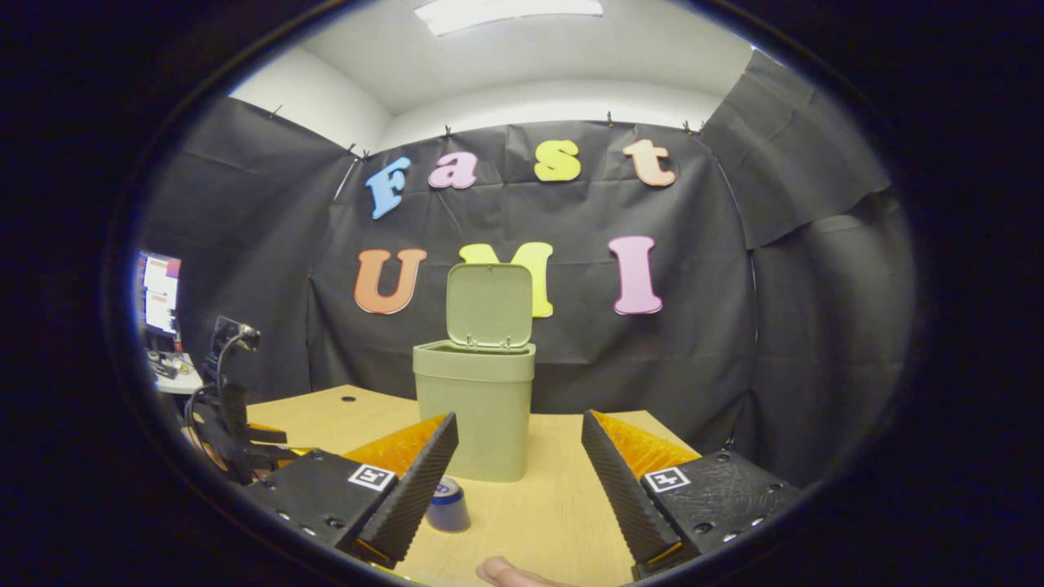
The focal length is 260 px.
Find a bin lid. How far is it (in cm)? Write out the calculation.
Location: (487, 286)
Opposite edges: (447, 305), (532, 305)
Size in pixels = 532 − 447 = 85 px
Physical size ≈ 19.2 cm
Distance = focal length × physical size / size in pixels = 260 × 19.2 / 85 = 58.7 cm
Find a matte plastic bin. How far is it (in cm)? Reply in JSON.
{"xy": [473, 368], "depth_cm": 38.2}
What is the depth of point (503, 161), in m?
1.002
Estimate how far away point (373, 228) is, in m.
0.987
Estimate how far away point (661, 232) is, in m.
0.800
